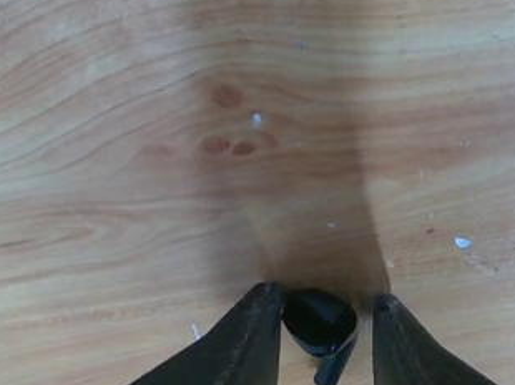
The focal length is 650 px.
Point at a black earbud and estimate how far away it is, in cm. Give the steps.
Pixel: (319, 321)
Edge pixels: (301, 345), (356, 317)
Apparent size = sqrt((356 - 301)^2 + (345 - 317)^2) = 62 px
Physical size ≈ 1.4 cm
Depth = focal length * physical size / apparent size = 650 * 1.4 / 62 = 14.7 cm
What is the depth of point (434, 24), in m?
0.11
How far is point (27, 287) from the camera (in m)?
0.15
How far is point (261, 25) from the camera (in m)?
0.11
